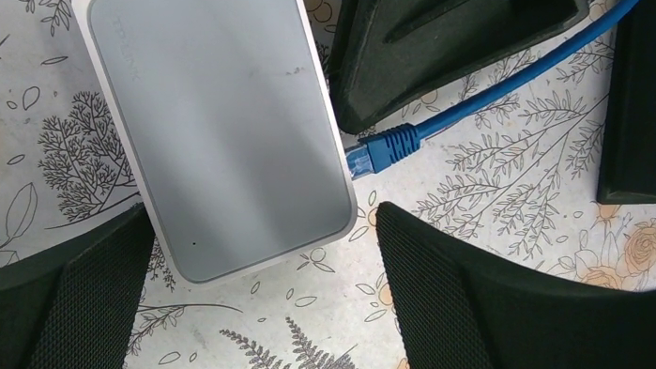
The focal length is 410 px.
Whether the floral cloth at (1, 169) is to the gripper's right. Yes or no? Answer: No.
